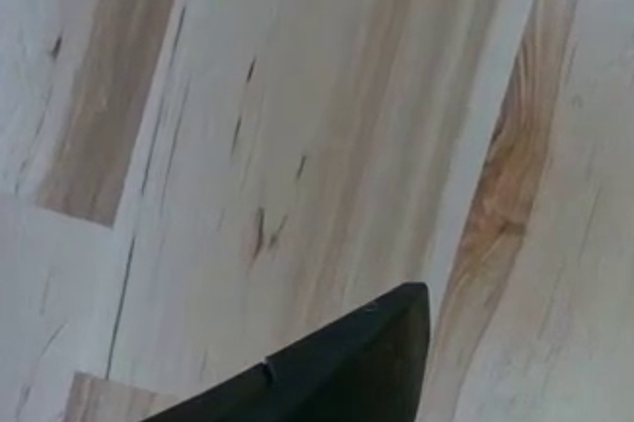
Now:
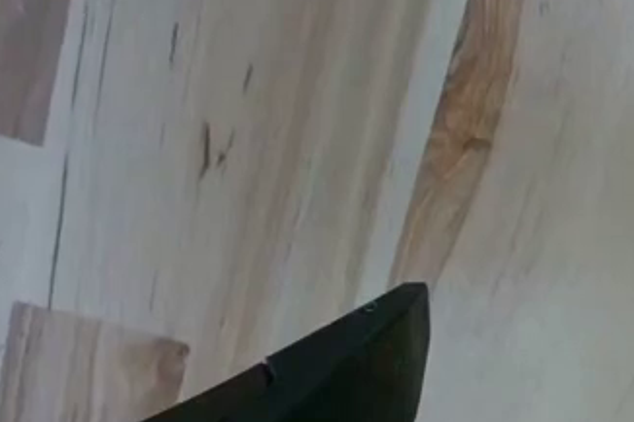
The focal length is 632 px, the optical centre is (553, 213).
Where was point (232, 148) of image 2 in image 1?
[283, 231]
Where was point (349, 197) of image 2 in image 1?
[390, 277]
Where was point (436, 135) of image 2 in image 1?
[474, 218]
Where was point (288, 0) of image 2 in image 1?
[342, 96]
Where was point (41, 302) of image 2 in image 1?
[100, 373]
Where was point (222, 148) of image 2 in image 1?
[274, 231]
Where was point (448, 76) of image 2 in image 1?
[486, 165]
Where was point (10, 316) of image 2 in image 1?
[71, 385]
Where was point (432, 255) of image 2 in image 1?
[468, 332]
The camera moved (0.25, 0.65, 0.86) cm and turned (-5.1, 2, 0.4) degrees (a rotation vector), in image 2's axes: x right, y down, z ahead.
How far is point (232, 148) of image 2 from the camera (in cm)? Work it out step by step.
Same point in image 1: (283, 231)
Lens distortion: small
Corrected for the turn = (283, 231) rotated by (5.1, -2, -0.4) degrees = (256, 177)
Parallax in y = 177 - 148 = 29 px
Pixels from centre = 177 - 213 = -36 px
Depth = (focal length * move down - pixels from centre * move ahead) / parallax = (632 * 0.65 - (-36) * 0.86) / 29 = (410.8 - (-30.96)) / 29 = 441.76 / 29 = 15.2 cm
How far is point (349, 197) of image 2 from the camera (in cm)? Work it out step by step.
Same point in image 1: (390, 277)
Lens distortion: small
Corrected for the turn = (390, 277) rotated by (5.1, -2, -0.4) degrees = (367, 222)
Parallax in y = 222 - 197 = 25 px
Pixels from centre = 222 - 213 = 9 px
Depth = (focal length * move down - pixels from centre * move ahead) / parallax = (632 * 0.65 - 9 * 0.86) / 25 = (410.8 - 7.74) / 25 = 403.06 / 25 = 16.1 cm
